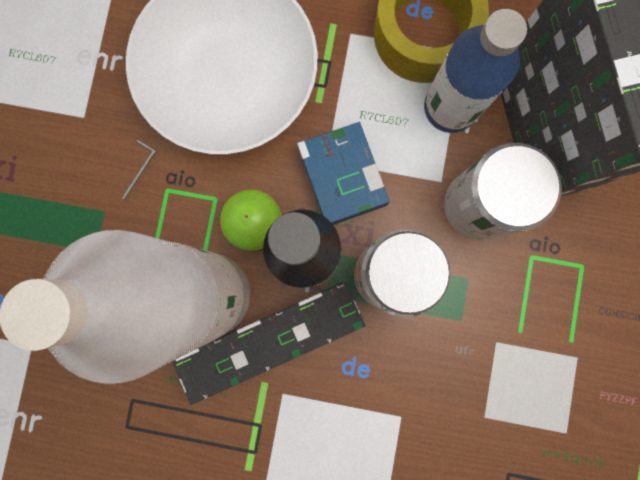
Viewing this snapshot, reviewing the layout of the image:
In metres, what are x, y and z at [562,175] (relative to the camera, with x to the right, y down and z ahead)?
(0.213, -0.057, 0.449)

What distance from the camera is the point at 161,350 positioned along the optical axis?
0.933ft

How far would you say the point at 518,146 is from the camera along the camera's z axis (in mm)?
422

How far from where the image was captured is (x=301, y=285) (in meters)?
0.383

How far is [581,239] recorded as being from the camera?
1.722 feet

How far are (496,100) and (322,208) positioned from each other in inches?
8.64

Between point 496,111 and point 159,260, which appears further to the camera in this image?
point 496,111

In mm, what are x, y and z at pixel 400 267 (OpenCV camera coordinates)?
(61, 21, 384)

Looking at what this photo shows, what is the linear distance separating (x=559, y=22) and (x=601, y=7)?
0.165 feet

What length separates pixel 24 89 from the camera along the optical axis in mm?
547

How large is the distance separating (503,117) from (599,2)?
0.190m

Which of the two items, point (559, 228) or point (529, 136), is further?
point (559, 228)

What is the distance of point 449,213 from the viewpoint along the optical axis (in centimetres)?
51.0

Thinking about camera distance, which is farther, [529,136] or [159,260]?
[529,136]

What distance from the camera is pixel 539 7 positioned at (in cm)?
42.1

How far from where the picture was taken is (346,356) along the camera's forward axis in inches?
20.43

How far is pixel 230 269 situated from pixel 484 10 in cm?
34.9
